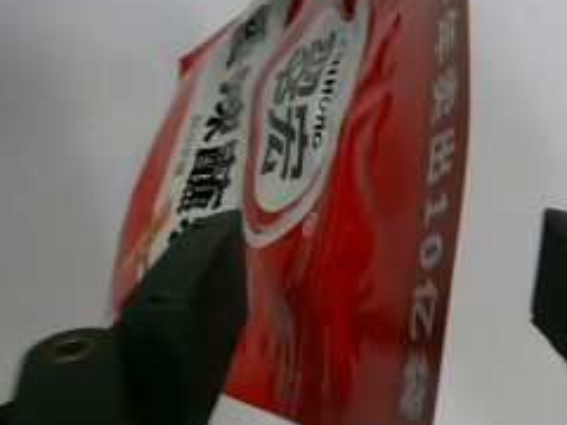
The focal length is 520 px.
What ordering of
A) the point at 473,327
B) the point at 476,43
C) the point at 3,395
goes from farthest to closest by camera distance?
the point at 476,43 → the point at 473,327 → the point at 3,395

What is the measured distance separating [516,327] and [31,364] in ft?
0.83

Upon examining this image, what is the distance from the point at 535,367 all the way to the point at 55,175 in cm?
26.7

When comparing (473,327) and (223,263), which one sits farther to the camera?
(473,327)

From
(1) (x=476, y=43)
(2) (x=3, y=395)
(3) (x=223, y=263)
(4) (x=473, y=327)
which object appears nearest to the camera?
(3) (x=223, y=263)

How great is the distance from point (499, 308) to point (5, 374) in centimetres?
24.1

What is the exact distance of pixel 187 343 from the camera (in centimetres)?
7.2

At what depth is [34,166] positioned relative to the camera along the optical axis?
27.6 cm

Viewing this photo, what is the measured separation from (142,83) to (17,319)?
0.14 m

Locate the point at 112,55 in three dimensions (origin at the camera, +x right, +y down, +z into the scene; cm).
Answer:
(-9.4, -8.8, 29.9)

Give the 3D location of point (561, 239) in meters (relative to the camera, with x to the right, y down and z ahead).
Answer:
(0.049, 0.005, 0.086)

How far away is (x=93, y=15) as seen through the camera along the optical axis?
0.31m

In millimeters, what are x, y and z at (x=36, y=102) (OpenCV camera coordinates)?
(-128, -58, 288)

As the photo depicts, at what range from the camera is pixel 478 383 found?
0.25 meters

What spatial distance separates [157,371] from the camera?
7.1 cm

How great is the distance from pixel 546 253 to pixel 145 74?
0.26 metres

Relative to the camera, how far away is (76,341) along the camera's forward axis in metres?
0.07

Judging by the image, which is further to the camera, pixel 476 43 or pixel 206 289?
pixel 476 43

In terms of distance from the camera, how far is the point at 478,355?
257 millimetres

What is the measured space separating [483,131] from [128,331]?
27.9 cm

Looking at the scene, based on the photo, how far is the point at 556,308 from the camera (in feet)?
0.29

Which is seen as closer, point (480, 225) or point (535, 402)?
point (535, 402)

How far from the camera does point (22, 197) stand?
0.888ft
